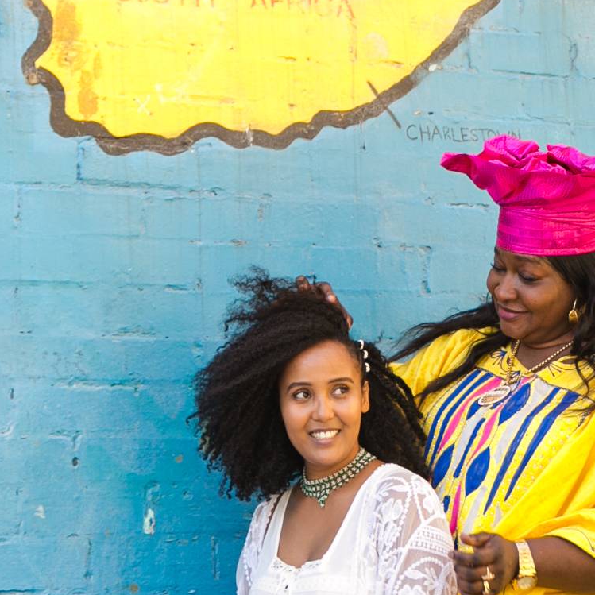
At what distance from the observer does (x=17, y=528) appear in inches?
140

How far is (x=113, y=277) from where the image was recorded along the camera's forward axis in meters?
3.70

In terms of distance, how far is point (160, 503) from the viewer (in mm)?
3666

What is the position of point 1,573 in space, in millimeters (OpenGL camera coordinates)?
(-739, -687, -3539)

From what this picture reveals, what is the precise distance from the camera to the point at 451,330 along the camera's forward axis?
12.0ft

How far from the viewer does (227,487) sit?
3608 mm

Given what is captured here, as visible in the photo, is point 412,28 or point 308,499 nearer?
point 308,499

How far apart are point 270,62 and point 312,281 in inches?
24.1

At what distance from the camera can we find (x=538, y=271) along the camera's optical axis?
3.27 metres

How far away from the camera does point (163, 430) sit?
369 centimetres

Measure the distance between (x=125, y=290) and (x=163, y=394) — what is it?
0.95 ft

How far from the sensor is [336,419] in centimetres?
318

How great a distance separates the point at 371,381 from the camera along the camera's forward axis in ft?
11.0

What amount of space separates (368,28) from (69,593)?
5.67 ft

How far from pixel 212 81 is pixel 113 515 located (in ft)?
3.87

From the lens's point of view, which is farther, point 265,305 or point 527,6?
point 527,6

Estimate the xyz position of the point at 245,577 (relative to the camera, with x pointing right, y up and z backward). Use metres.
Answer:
(-0.12, -0.65, -3.31)

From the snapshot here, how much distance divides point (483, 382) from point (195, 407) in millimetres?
748

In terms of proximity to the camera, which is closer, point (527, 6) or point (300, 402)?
point (300, 402)

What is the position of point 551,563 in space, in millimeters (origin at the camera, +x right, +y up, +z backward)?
(533, -558, -2974)

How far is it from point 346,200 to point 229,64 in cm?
48
